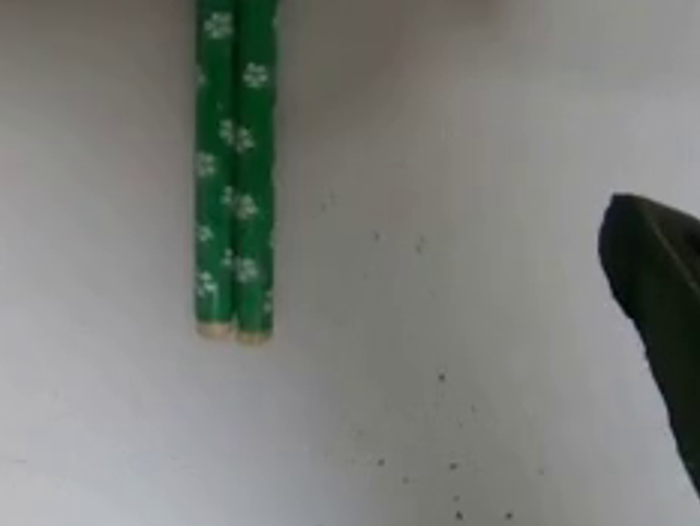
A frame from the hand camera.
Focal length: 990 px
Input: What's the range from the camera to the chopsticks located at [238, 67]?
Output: Around 7.1in.
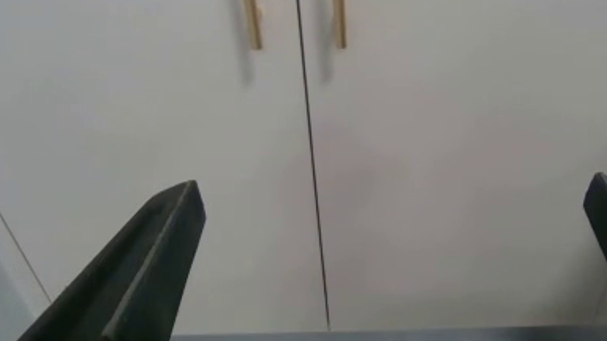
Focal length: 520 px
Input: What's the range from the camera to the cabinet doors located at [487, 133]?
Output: Around 22.8in.
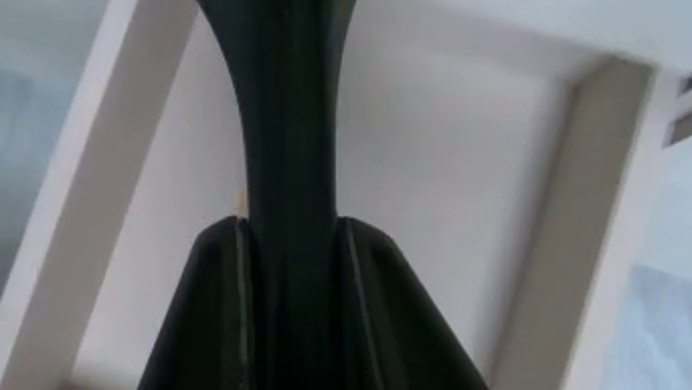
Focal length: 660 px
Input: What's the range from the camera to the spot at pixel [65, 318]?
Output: Around 18.4in.
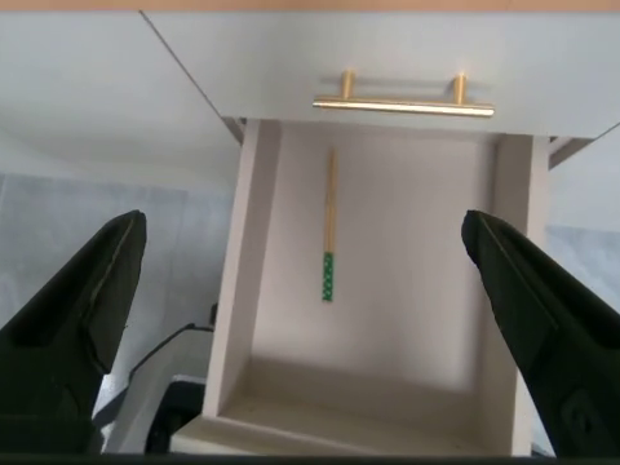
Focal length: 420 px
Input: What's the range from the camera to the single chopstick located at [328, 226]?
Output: Around 26.0in.
